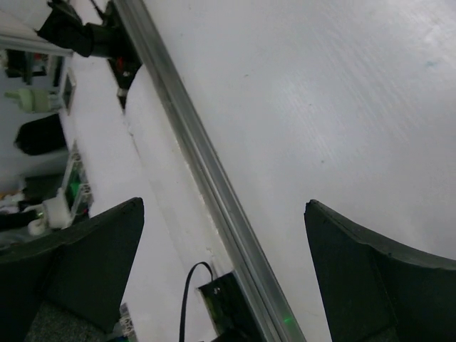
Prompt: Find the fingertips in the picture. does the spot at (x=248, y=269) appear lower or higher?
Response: In the picture, the spot at (x=248, y=269) appears lower than the fingertips.

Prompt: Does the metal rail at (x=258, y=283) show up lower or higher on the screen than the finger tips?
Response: The metal rail at (x=258, y=283) is lower in the frame.

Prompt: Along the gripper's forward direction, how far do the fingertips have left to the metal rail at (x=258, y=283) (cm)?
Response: I'd say 4.4 cm.

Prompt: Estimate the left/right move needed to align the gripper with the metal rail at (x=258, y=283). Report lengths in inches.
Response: For the metal rail at (x=258, y=283): 1.5 in to the right.

